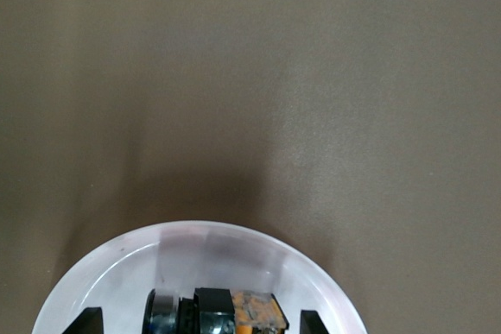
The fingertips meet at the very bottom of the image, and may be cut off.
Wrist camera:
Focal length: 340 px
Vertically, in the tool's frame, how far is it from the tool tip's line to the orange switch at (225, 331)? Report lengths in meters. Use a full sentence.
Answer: To bring the jaws onto the orange switch at (225, 331) vertically in the wrist view, the gripper should travel 0.002 meters down.
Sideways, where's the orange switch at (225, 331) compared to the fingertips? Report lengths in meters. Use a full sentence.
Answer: Compared with the fingertips, the orange switch at (225, 331) sits off to the side by 0.010 meters to the right.
